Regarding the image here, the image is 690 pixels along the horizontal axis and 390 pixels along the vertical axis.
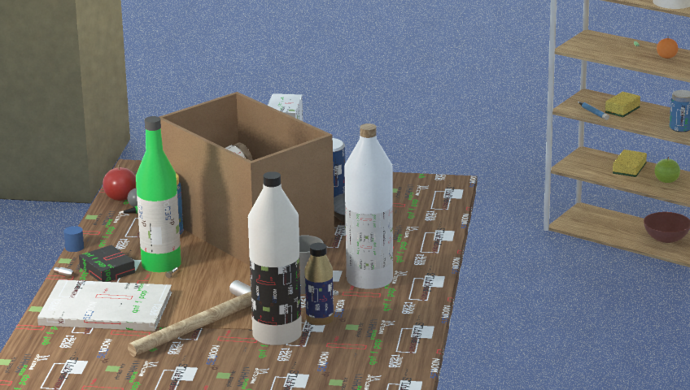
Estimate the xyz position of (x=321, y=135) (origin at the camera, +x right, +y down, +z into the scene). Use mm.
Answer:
(-45, -115, 3742)

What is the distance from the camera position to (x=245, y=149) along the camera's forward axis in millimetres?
3878

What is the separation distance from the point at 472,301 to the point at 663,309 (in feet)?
1.724

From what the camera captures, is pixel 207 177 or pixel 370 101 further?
pixel 370 101

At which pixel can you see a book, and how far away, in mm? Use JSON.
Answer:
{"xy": [105, 305], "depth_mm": 3544}

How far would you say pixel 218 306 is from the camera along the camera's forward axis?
351.3cm

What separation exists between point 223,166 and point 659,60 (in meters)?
2.127

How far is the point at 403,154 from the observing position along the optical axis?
6.308 m

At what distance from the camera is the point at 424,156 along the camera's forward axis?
6.293 metres

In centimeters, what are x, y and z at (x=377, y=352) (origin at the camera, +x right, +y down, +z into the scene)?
(5.6, 27.7, 340.7)

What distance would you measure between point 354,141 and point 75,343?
303.4cm

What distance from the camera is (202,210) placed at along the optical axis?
3789 mm

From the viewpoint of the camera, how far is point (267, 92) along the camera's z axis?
681.7cm

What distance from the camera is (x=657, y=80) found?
22.508ft

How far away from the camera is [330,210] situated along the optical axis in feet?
12.437

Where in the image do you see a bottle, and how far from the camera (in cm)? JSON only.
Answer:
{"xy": [274, 266], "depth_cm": 336.7}

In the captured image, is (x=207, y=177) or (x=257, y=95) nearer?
(x=207, y=177)

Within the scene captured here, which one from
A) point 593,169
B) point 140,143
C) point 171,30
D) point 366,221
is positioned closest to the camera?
point 366,221

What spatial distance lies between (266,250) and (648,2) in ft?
7.561
